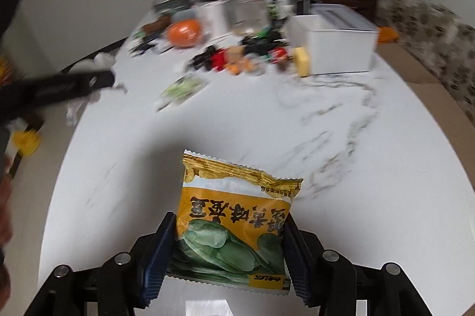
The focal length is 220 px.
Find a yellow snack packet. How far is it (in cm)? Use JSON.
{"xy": [234, 209], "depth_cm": 10.4}
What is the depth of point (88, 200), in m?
0.32
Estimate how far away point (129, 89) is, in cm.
49.5
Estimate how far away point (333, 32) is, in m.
0.32
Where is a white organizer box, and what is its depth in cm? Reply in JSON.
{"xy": [338, 39], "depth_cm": 32.9}
